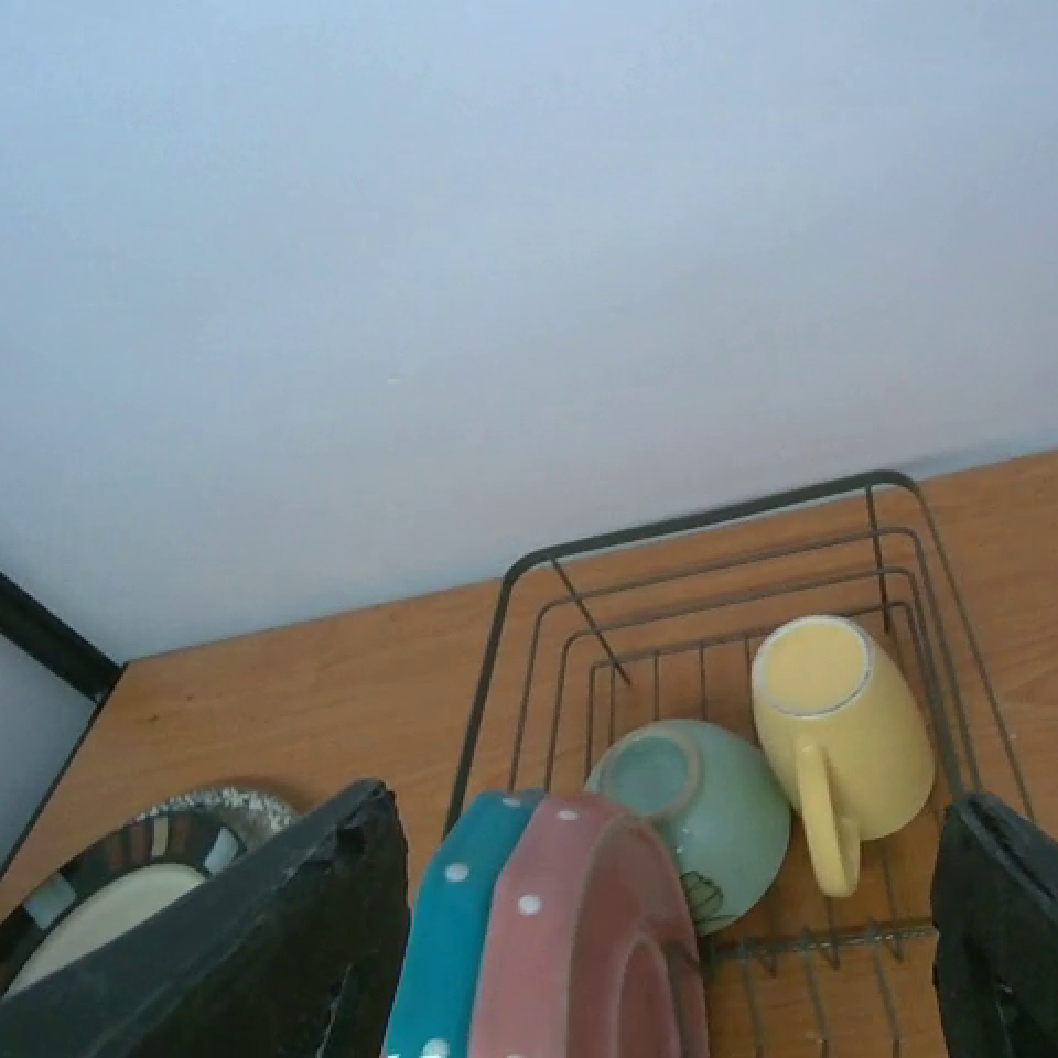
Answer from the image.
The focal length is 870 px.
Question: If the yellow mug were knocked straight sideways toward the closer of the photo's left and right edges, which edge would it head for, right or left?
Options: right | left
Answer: right

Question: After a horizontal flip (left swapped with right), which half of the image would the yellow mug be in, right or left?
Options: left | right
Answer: left

